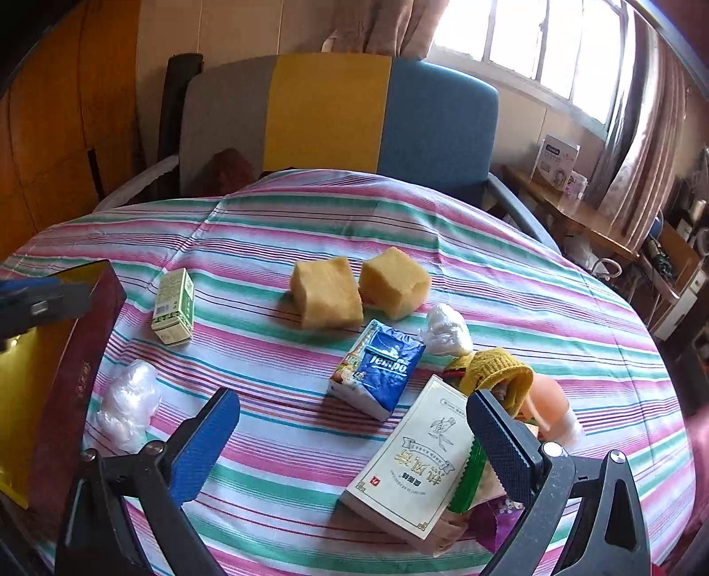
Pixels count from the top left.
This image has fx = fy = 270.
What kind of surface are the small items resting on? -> A cloth with colourful stripes
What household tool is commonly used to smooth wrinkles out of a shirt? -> A clothes iron
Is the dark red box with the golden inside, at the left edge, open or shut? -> Open
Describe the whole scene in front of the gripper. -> Assorted small items, including boxes, two tan sponge-like blocks, a blue packet and crumpled plastic, are spread over a striped cloth. Black gripper fingers with blue pads reach in from the bottom, and a dark red box with a golden inside sits at the left. Behind the cloth are a chair with a grey, yellow and blue back, and a bright window with curtains.
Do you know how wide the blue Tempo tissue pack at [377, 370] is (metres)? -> 0.051 m
